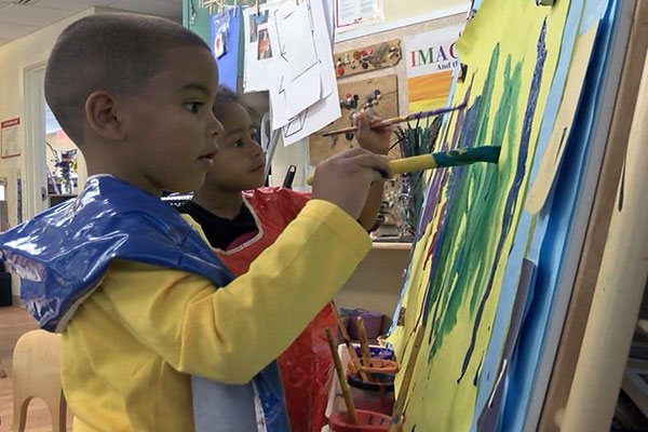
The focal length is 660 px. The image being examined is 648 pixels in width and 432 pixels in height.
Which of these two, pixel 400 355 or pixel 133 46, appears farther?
pixel 400 355

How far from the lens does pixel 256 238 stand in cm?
108

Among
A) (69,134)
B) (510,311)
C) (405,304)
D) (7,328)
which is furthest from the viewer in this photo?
(7,328)

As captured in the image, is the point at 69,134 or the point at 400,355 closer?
the point at 69,134

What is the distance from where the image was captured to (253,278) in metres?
0.50

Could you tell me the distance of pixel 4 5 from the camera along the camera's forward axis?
14.1 ft

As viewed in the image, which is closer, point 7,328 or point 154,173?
point 154,173

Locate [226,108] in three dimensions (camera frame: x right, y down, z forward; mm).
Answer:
(-162, -179, 1104)

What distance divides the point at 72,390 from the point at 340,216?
31 cm

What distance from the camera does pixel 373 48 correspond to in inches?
85.4

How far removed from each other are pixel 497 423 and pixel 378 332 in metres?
1.76

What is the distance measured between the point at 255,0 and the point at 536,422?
2049 millimetres

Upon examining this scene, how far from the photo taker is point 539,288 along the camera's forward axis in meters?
0.39

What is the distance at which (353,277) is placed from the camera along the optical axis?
232 centimetres

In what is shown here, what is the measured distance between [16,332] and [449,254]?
13.8ft

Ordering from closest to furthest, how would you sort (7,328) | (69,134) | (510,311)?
(510,311) → (69,134) → (7,328)

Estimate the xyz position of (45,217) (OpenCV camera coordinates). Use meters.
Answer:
(-0.26, 0.00, 0.62)

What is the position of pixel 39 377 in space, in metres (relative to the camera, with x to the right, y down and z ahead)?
(-0.56, 0.32, 1.32)

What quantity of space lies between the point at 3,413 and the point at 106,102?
2.50 metres

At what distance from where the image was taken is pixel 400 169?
1.88 feet

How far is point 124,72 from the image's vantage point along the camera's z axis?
588 millimetres

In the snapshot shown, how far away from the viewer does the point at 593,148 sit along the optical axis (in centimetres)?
35

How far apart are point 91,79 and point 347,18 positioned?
1774mm
